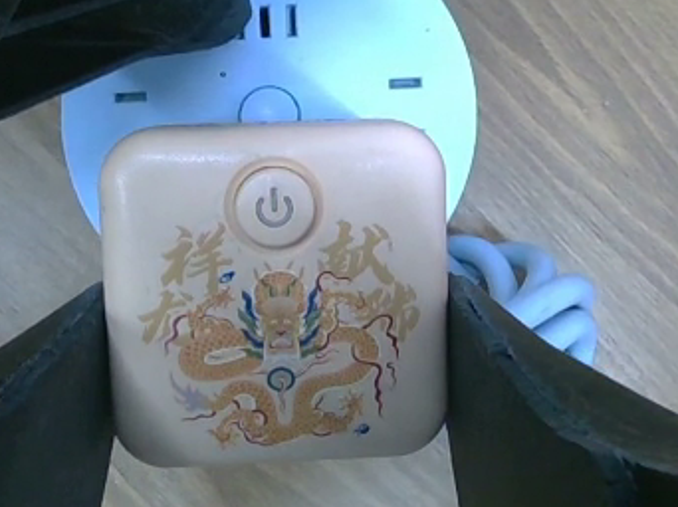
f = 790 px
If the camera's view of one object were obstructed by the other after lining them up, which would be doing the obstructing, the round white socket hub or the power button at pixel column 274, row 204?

the power button

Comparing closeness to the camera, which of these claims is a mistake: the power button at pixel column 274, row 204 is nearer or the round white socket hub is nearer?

the round white socket hub is nearer

